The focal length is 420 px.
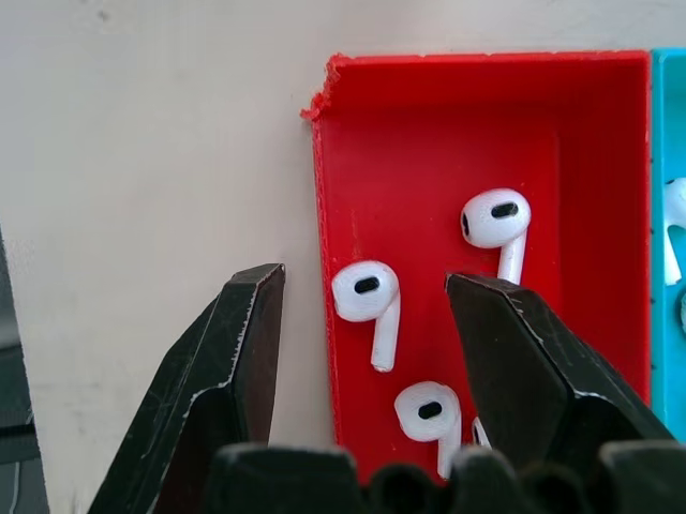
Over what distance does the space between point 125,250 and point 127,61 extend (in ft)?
0.159

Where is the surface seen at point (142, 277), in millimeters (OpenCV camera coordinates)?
(-53, 6, 112)

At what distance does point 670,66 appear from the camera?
0.104 m

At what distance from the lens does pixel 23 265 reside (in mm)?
110

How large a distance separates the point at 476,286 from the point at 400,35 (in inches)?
2.74

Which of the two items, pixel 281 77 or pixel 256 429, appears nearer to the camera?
pixel 256 429

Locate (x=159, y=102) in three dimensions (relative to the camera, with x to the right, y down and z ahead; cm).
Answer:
(-4.7, -3.9, 10.9)

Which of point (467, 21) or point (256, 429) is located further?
point (467, 21)

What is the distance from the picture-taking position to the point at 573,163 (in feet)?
0.378

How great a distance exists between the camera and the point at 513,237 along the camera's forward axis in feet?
0.360

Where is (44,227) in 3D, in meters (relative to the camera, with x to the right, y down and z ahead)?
(-0.077, -0.007, 0.109)

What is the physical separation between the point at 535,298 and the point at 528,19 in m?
0.083

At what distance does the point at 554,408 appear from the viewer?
0.064m

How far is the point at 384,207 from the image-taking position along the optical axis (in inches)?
4.45

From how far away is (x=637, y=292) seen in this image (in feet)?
0.330

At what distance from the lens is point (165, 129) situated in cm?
10.9

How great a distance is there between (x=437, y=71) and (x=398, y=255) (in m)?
0.046

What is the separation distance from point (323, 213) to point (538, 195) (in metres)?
0.061

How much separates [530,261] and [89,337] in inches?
4.86

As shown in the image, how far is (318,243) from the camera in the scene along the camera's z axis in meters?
0.111
